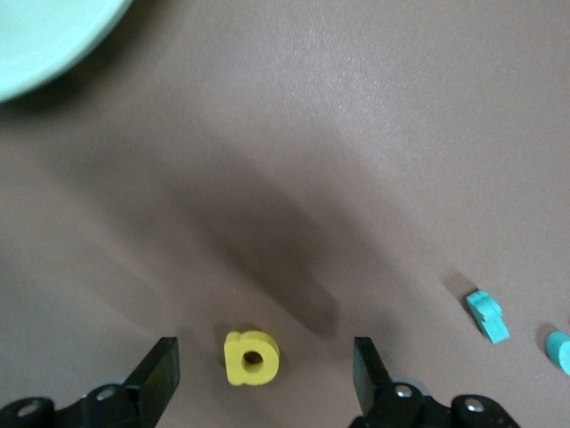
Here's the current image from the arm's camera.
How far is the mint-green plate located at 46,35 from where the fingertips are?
roughly 156 millimeters
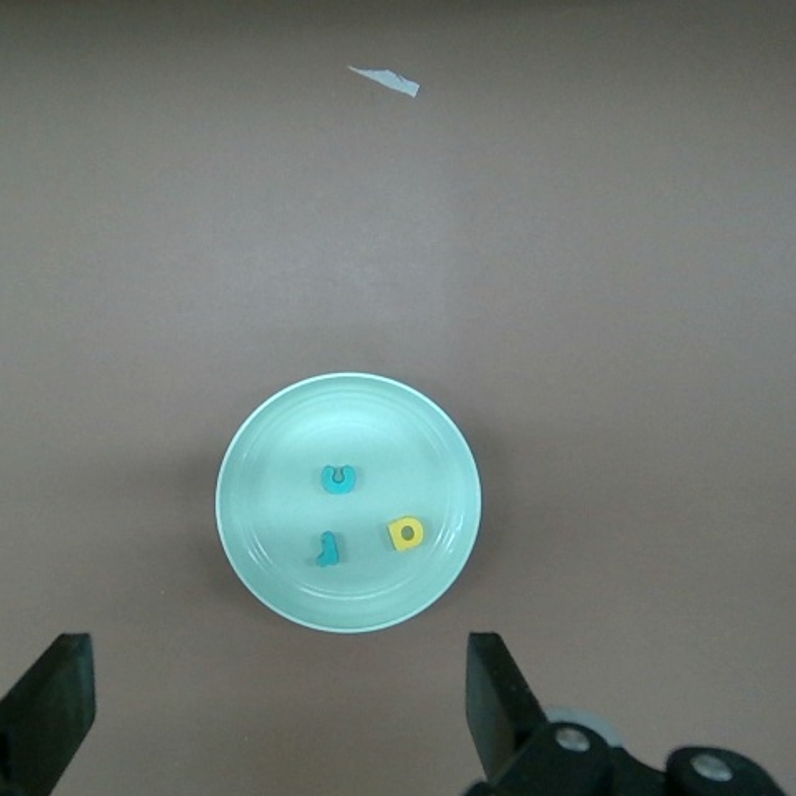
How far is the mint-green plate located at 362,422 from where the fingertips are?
roughly 335 millimeters
